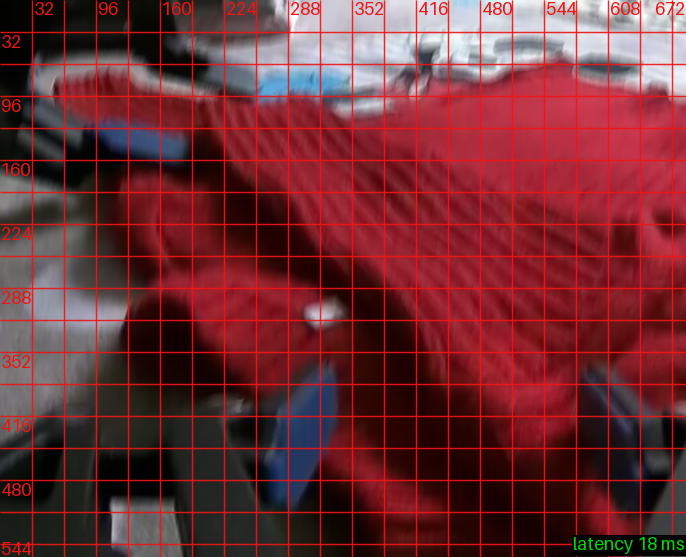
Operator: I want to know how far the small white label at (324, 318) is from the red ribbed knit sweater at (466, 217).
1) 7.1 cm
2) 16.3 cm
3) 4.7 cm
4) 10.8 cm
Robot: 1
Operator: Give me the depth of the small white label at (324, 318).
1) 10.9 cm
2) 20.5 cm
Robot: 2
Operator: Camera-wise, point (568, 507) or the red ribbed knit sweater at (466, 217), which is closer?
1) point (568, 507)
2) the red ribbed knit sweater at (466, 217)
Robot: 1
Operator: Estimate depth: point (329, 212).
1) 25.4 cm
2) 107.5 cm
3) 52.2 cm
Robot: 1
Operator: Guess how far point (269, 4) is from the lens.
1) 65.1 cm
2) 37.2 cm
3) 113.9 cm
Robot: 1
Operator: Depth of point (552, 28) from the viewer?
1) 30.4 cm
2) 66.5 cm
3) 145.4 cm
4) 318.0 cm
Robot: 2
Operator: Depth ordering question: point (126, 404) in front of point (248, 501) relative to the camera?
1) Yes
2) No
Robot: 2
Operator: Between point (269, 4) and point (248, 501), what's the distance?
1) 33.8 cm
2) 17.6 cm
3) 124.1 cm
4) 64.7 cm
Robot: 4
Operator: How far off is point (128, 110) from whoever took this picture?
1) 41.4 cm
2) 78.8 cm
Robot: 1
